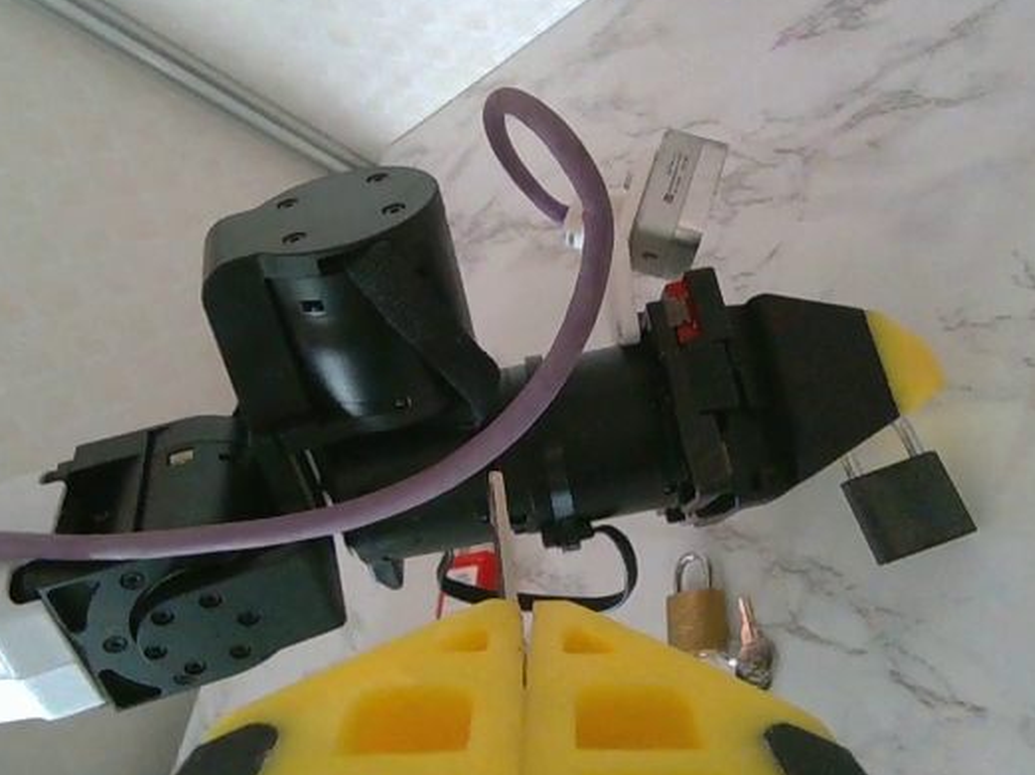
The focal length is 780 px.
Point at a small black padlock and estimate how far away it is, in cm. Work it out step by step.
Pixel: (910, 499)
Edges: (854, 516), (947, 470)
Apparent span = √((947 − 854)² + (516 − 470)²) = 104 px
True span ≈ 3.3 cm
Depth = focal length × true span ÷ apparent span = 780 × 3.3 ÷ 104 = 24.8 cm
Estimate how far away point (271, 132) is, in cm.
89.7
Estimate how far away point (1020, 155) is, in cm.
29.2
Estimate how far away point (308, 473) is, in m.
0.226
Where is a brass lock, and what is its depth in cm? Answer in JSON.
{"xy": [692, 611], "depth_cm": 31.1}
